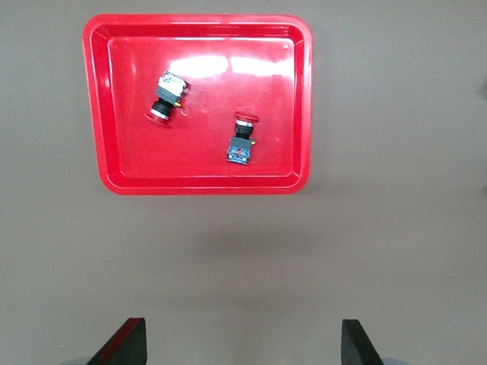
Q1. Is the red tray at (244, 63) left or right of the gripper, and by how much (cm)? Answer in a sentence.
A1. The left/right gap between the gripper fingers and the red tray at (244, 63) measures 2.3cm to the left.

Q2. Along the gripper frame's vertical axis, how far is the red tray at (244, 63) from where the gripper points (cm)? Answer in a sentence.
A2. Seen from the wrist camera, the red tray at (244, 63) sits off the gripper axis vertically, at 24.3cm up.

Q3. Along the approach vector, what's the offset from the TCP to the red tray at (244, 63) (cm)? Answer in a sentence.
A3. Measured along the approach axis, the fingertips are short of the red tray at (244, 63) by 37.1cm.

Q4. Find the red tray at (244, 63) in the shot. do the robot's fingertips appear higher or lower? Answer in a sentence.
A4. The robot's fingertips are lower in the shot.

